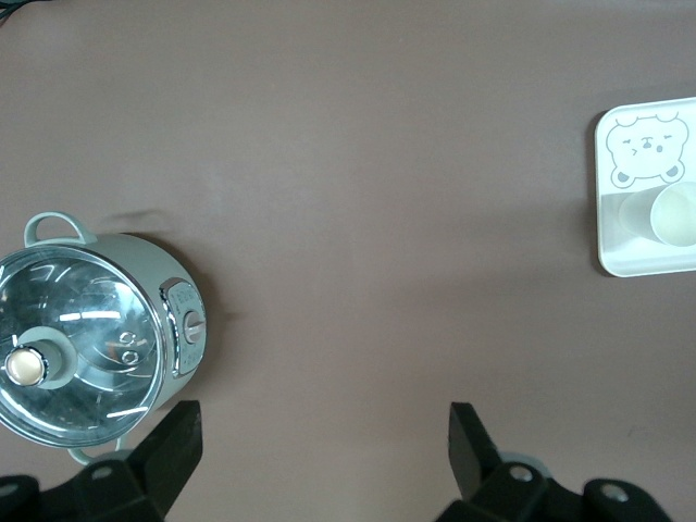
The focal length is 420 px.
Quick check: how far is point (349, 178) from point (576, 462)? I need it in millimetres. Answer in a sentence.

The segment joining point (349, 178) and point (576, 462) has a length of 523 mm.

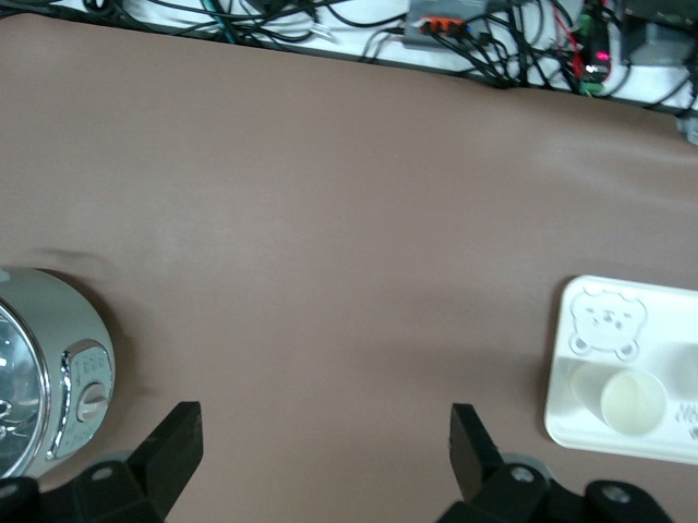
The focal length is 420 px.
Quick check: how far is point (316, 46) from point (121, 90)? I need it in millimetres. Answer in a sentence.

The segment joining point (316, 46) and point (121, 90) has a length of 255 mm.

